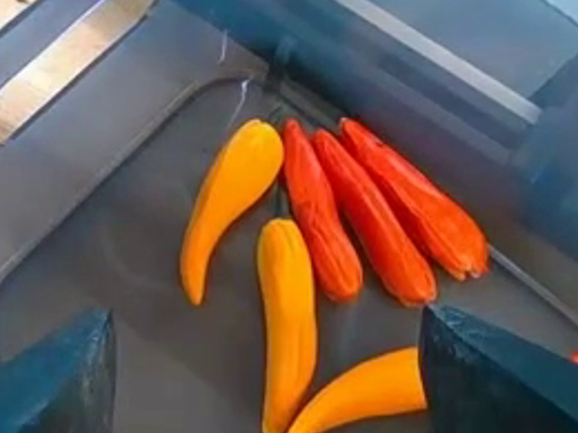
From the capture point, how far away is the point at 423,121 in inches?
8.66

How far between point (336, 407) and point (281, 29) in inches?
4.41

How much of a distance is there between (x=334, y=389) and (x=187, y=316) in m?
0.044

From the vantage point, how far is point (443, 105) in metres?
0.215

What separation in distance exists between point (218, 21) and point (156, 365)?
0.369ft

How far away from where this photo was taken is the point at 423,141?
22.2 centimetres

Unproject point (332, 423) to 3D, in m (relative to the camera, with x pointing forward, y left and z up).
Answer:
(0.191, -0.011, -0.054)

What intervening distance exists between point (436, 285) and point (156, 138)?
9.4cm

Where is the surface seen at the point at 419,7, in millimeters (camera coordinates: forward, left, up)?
(187, -32, 53)

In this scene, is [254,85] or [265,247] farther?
[254,85]

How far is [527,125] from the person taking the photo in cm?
20.6

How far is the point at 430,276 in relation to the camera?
0.208 metres

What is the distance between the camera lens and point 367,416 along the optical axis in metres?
0.196

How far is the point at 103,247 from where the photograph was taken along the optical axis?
0.659 feet

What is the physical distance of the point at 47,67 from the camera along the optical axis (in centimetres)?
21.8

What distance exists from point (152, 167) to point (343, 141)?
0.058m

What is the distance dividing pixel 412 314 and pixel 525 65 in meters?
0.074

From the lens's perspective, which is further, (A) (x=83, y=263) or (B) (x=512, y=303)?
(B) (x=512, y=303)

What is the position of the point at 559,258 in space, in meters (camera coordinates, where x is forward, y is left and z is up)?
(0.228, -0.081, -0.013)

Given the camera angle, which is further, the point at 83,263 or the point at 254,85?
the point at 254,85

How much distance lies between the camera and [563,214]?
22.1cm
